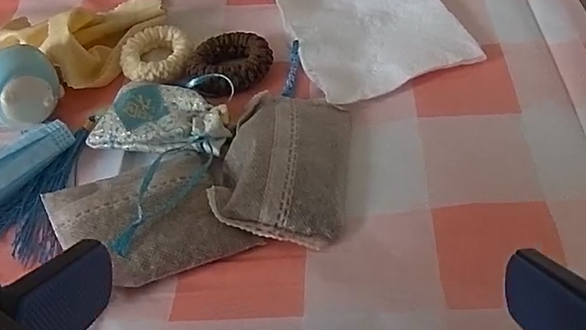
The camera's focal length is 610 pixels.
Counting sideways only, which of the blue round toy or the cream scrunchie at (136, 68) sits farther from the right side of the frame? Answer: the blue round toy
If this photo were flipped top-to-bottom, which side of the cream scrunchie at (136, 68) would the blue round toy be on: right or left? Answer: left
